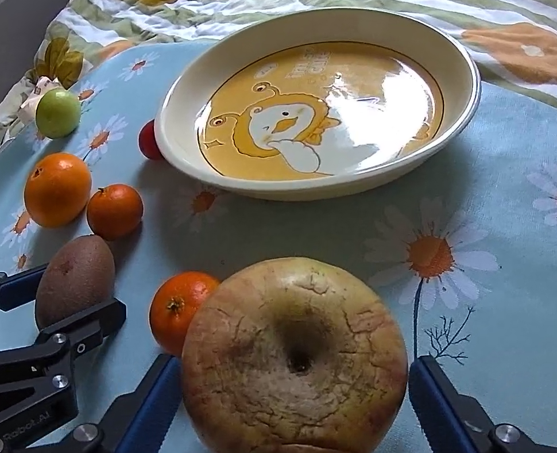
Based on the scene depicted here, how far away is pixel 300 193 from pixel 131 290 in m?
0.109

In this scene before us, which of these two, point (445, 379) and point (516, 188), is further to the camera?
point (516, 188)

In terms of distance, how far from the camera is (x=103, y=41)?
2.907 feet

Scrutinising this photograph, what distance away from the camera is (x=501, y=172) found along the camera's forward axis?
167 mm

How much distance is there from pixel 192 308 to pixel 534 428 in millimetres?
153

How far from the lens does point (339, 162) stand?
0.188 m

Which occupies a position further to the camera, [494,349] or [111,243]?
[111,243]

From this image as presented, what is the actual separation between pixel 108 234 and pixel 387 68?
216 millimetres

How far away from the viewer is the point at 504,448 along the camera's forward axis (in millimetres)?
55

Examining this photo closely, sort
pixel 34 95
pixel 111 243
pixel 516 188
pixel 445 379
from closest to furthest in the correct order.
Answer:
pixel 445 379 < pixel 516 188 < pixel 111 243 < pixel 34 95

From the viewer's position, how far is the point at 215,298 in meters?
0.098

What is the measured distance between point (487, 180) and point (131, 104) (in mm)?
306

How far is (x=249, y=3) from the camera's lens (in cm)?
84.8

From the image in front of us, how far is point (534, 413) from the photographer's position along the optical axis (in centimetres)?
10.1

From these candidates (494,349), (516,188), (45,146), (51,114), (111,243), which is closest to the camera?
(494,349)

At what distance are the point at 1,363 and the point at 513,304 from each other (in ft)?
0.724

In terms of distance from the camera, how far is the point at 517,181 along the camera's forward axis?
6.37 inches

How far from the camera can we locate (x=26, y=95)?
927 millimetres

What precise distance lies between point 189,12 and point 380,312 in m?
1.133

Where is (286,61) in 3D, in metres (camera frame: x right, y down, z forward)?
(0.006, -0.133, 0.262)

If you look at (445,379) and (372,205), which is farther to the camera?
(372,205)

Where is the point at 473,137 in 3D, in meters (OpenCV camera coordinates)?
(0.116, -0.057, 0.185)

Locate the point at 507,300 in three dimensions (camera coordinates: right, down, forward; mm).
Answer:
(102, 30, 131)
